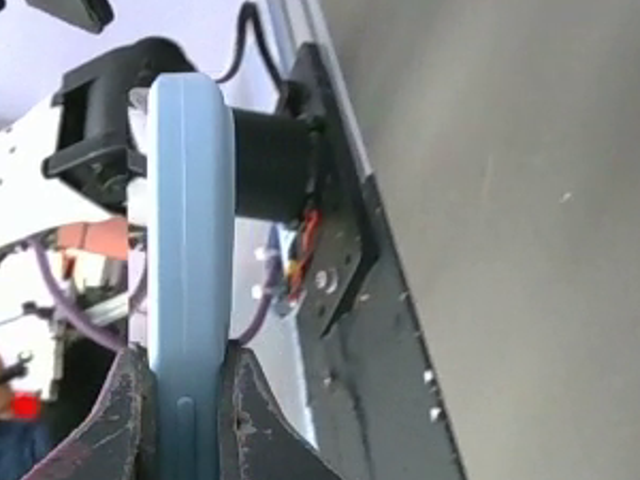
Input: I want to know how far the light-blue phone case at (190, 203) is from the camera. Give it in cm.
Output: Maybe 12.2 centimeters.
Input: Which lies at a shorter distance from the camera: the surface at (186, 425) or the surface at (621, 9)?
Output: The surface at (186, 425) sits closer.
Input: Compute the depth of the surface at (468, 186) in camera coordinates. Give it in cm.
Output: It's 34.2 centimeters away.
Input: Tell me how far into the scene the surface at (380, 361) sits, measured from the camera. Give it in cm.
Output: 39.2 centimeters from the camera.
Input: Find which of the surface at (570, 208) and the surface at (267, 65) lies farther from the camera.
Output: My answer is the surface at (267, 65).
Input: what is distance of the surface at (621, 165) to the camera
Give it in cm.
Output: It's about 25.6 centimeters away.
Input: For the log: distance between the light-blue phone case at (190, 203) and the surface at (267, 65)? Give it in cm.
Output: I get 44.3 centimeters.
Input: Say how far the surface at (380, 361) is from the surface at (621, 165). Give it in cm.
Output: The distance is about 16.8 centimeters.
